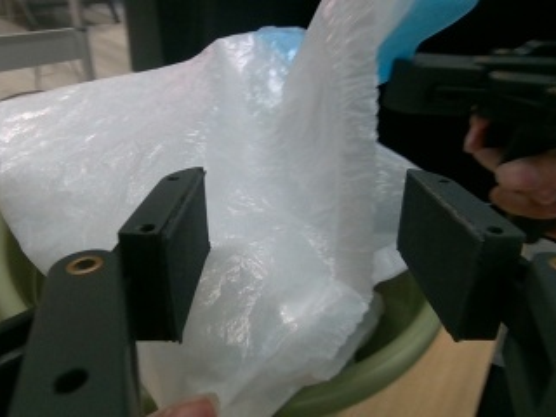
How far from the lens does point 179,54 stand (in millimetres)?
1784

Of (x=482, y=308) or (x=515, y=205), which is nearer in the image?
(x=482, y=308)

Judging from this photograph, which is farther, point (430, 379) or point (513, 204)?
point (430, 379)

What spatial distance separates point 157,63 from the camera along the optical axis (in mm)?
1877

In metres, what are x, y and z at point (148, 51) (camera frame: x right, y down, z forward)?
(-0.654, -0.796, 1.906)

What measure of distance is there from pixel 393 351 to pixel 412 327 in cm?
1.5

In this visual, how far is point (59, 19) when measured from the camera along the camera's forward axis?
110.15 inches

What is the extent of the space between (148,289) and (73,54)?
216.5 centimetres

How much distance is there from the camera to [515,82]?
6.30 inches

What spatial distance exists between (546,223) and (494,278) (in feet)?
0.61

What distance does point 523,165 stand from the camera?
0.18 m

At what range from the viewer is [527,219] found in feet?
0.73

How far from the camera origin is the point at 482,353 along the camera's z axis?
14.30 inches

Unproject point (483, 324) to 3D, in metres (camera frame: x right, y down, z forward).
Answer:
(0.044, 0.025, 0.080)

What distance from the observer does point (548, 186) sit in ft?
0.59

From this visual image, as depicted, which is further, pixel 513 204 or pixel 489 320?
pixel 513 204

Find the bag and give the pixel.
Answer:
(263,174)
